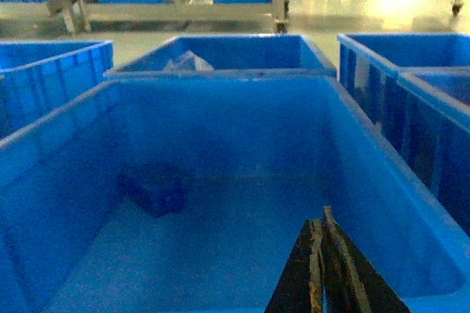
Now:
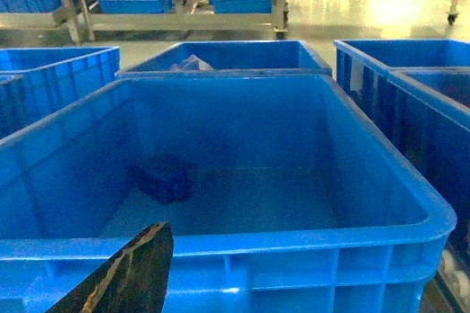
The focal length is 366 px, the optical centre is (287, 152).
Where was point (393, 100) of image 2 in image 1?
[402, 103]
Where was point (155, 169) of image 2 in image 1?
[146, 179]
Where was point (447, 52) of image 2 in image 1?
[457, 48]
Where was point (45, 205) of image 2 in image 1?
[17, 231]
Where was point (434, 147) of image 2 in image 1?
[449, 160]
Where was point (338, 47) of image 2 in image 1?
[342, 42]
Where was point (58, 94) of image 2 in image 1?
[45, 94]
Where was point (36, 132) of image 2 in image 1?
[5, 150]
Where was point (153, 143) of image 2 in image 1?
[145, 148]
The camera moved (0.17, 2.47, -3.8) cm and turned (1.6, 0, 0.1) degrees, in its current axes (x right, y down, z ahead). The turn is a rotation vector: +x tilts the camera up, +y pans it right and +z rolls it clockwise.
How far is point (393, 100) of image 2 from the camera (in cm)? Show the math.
Match in image 1: (402, 103)
Lens distortion: small
Corrected for the turn = (402, 103) rotated by (-1.6, 0, -0.1) degrees = (402, 113)
Shift in y = 113 − 100 = 13 px
Pixels from centre = 113 − 152 = -39 px
Depth = (focal length × move down − pixels from centre × move ahead) ÷ shift = (366 × 2.47 − (-39) × (-3.8)) ÷ 13 = (904.02 − 148.2) ÷ 13 = 755.82 ÷ 13 = 58.1 cm
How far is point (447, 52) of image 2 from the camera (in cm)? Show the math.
Match in image 1: (457, 48)
Lens distortion: small
Corrected for the turn = (457, 48) rotated by (-1.6, 0, -0.1) degrees = (456, 59)
Shift in x = 456 − 447 = 9 px, too small to triangulate
Estimated depth ≈ 102.3 cm
